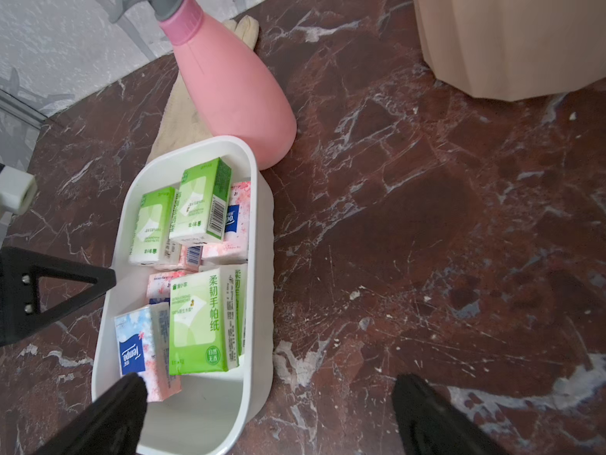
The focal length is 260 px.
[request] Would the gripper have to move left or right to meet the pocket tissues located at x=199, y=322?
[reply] left
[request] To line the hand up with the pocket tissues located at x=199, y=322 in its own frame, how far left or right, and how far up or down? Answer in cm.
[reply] 5.7 left, 6.2 down
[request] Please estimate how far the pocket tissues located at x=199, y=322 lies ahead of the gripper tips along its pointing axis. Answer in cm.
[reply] 9.2
